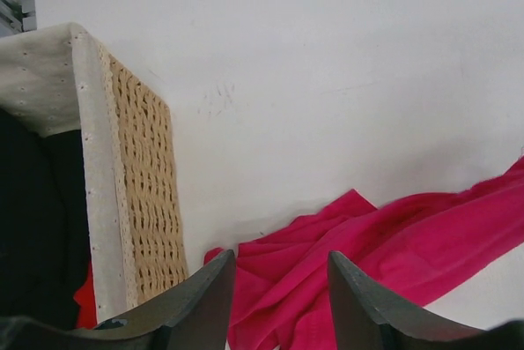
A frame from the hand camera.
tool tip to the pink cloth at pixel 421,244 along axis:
10.2 cm
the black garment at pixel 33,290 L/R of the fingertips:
left
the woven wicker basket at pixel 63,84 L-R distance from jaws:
left by 23.7 cm
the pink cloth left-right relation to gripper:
right
